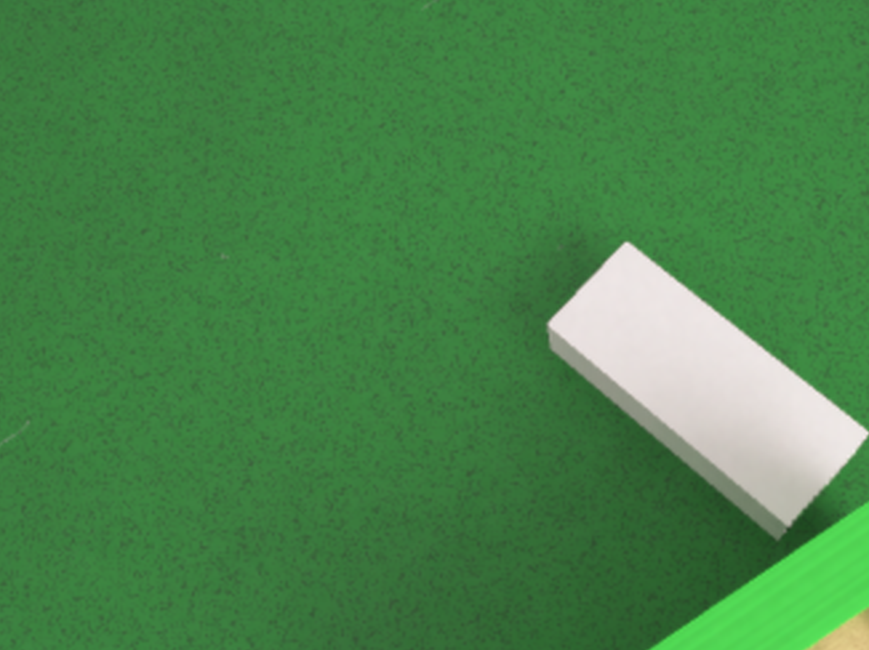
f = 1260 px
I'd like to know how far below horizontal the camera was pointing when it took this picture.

~69 deg.

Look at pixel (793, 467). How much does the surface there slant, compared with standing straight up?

~90 deg.

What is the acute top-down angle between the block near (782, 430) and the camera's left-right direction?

~44 deg.

